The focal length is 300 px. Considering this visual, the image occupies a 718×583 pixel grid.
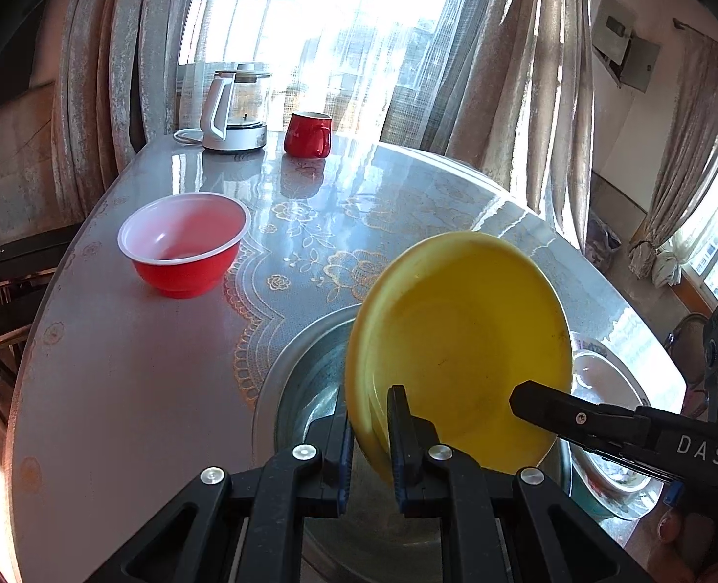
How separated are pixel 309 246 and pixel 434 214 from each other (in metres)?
0.248

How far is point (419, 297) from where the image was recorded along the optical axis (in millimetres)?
137

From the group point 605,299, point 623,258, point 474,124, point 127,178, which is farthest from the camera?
point 623,258

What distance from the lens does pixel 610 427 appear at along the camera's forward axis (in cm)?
7.4

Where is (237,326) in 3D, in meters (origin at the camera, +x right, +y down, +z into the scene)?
(-0.091, 0.025, 0.213)

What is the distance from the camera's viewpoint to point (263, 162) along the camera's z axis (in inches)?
18.98

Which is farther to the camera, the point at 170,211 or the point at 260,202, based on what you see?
the point at 260,202

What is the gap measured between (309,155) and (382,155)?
0.235m

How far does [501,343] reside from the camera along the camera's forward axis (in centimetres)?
14.4

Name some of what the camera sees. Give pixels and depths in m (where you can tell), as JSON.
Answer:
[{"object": "white kettle", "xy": [232, 110]}, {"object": "red mug", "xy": [308, 134], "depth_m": 0.498}, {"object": "yellow bowl", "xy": [464, 349], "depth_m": 0.145}, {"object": "steel bowl", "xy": [302, 369], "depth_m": 0.145}, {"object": "lace-patterned cloth", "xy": [333, 266]}]

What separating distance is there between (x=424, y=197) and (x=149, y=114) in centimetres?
83.4

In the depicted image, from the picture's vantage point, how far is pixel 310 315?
240 millimetres

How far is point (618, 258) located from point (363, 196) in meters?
2.209

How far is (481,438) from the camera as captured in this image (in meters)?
0.131

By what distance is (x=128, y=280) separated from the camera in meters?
0.215

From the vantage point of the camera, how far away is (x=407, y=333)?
0.138 metres

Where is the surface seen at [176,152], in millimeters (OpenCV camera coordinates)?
(-362, -284, 472)

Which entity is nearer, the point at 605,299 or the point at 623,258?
the point at 605,299
